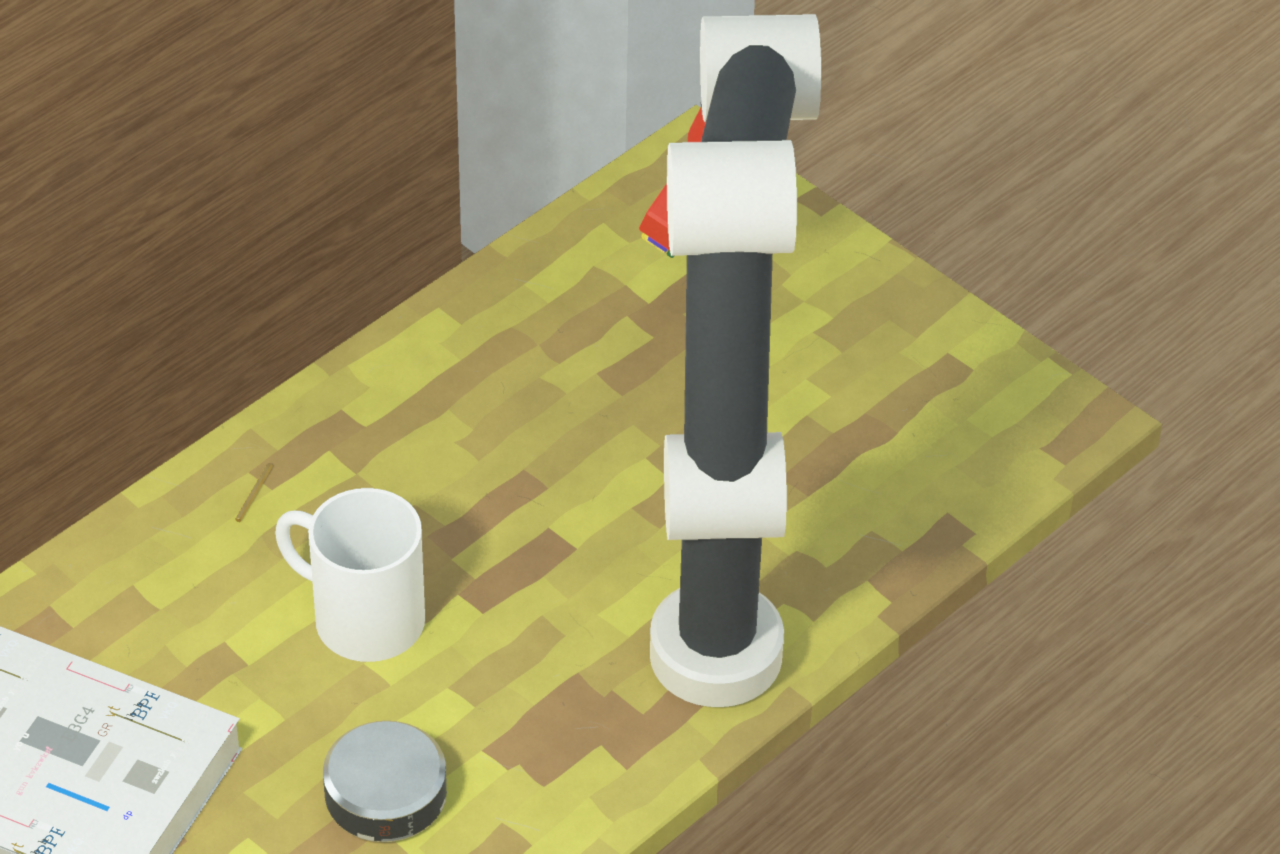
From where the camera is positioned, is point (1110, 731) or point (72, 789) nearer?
point (72, 789)

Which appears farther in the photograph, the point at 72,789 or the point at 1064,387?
the point at 1064,387

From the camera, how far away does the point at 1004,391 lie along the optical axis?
281.5 centimetres

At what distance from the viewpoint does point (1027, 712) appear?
3.64 meters

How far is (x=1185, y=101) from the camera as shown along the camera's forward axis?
13.935ft

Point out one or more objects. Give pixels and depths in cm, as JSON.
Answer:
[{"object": "can", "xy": [385, 781], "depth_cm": 251.0}, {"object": "mug", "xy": [362, 572], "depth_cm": 255.3}]

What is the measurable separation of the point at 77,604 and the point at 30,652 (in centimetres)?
8.4

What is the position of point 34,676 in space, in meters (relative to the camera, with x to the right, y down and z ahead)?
(-0.426, 0.176, 2.567)

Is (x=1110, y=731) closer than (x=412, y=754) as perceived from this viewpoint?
No

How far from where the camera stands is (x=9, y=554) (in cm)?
321.2

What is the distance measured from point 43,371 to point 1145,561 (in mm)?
1243

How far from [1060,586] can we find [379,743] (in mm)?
1363

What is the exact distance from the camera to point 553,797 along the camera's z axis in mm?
2547

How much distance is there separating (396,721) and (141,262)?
28.17 inches

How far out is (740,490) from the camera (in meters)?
2.46

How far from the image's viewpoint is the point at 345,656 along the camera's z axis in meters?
2.63

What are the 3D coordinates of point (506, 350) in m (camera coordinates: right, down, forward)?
(-0.104, -0.060, 2.836)

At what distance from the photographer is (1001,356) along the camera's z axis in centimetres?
284.0
